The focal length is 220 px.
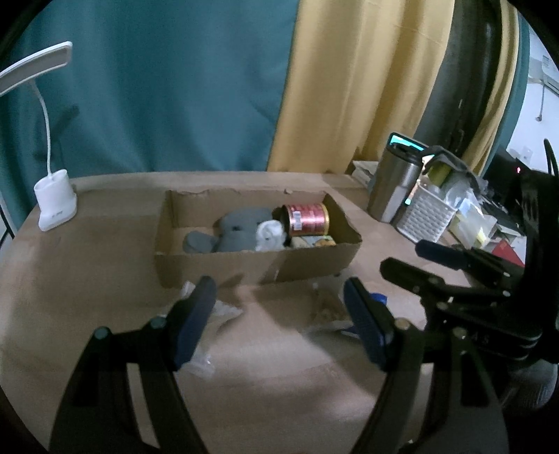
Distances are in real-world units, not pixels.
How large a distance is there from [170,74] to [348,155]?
50.5cm

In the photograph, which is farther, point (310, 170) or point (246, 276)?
point (310, 170)

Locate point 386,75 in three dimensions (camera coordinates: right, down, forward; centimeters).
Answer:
(30.0, -40.9, 42.4)

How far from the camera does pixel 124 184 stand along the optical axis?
378 millimetres

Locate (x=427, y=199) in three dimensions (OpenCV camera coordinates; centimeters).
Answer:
(28.9, -4.9, 33.6)

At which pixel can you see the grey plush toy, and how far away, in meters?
(241, 230), 0.273 meters

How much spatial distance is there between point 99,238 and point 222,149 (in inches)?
12.46

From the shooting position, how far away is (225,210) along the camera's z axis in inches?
12.44

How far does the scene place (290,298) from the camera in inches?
10.21

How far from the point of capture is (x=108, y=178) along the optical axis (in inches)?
15.08

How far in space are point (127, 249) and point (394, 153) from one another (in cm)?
48.1

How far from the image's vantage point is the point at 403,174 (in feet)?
1.156

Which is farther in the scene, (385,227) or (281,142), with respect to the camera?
(281,142)

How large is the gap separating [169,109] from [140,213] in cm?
21.3

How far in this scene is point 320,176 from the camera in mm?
557

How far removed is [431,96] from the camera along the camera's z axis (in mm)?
643

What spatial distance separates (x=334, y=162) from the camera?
56.3cm

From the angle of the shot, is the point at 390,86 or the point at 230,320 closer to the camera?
the point at 230,320
